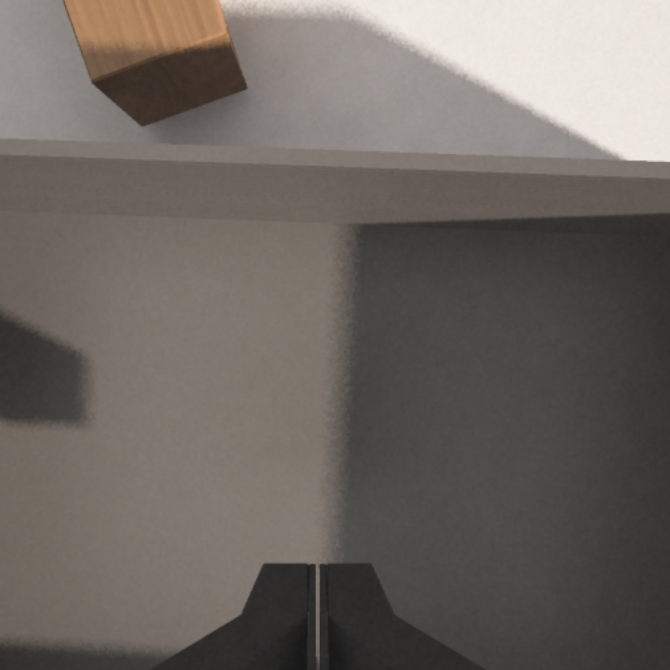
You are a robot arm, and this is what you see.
Quick one: is point (98, 135) leftward of the tool tip? Write 1 for yes and 0 for no.
1
Determine the axial distance between the fingertips and the bin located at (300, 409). I need it in cm. Round it. Leave out the unit.
5
how far forward along the gripper's axis is point (238, 3) relative to the finger tips
I need it in cm. Round it. Leave out the unit.
5
Left/right offset of point (516, 419) with respect to the end effector (cm)? Round it. Leave out the unit. Positive means right.
+6
What would it take, sideways and vertically, for the arm to point at the bin (cm)? Round it. Leave out the unit. Count right and down as positive.
[+0, -3]
How far does the hand need to go straight ahead to be even with point (98, 135) (cm)? Round it. Leave out the unit.
5
Determine, in the wrist camera frame, whether the TCP must shift up or down to point straight at point (516, 419).
up
